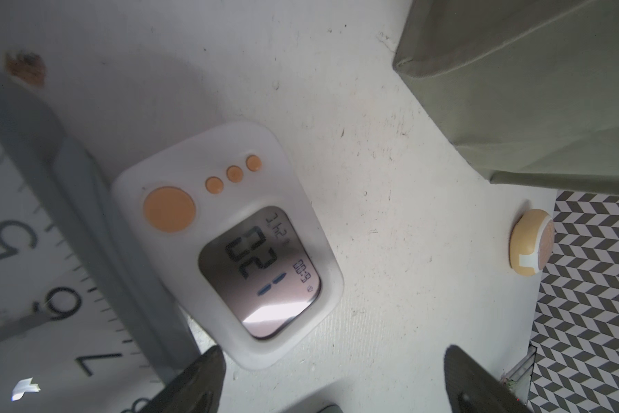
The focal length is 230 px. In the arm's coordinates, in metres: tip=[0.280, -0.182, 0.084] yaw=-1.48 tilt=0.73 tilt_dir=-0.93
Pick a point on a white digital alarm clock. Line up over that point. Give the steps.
White digital alarm clock: pixel (213, 201)
Going straight down, the gripper lands at: (284, 317)
Offset right in the image ≈ -0.030 m
Offset up in the image ≈ 0.055 m
Image right, in the arm's axes = (cos(yaw), sin(yaw)) = (cos(-1.48), sin(-1.48)) = (0.091, -0.996)
Image up, in the arm's axes = (-sin(yaw), cos(yaw)) = (0.996, 0.091)
Move = offset right · image right + offset up · image up = -0.030 · (0.091, -0.996) + 0.055 · (0.996, 0.091) = (0.052, 0.035) m
New position = tip + move = (0.280, -0.182) + (0.052, 0.035) = (0.332, -0.147) m
Length of the move = √(0.052² + 0.035²) = 0.063 m
Already lined up (within 0.02 m)? 0.063 ≥ 0.02, so no
